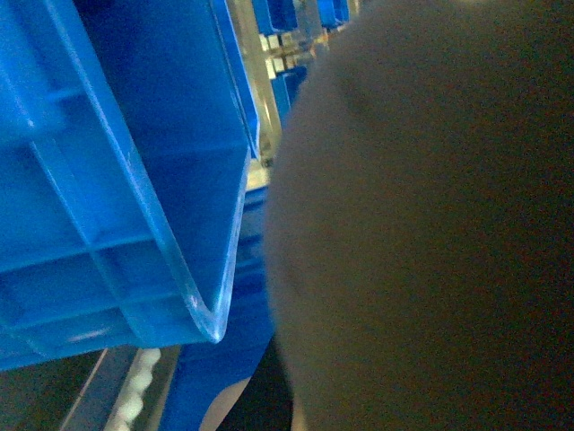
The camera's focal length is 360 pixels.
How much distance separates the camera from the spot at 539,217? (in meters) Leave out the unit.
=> 0.046
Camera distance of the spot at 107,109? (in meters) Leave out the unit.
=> 0.114
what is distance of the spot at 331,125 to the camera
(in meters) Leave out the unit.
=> 0.063
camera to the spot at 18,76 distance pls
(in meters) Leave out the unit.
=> 0.092
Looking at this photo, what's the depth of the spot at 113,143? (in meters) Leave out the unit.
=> 0.118
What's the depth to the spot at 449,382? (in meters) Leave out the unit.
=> 0.049
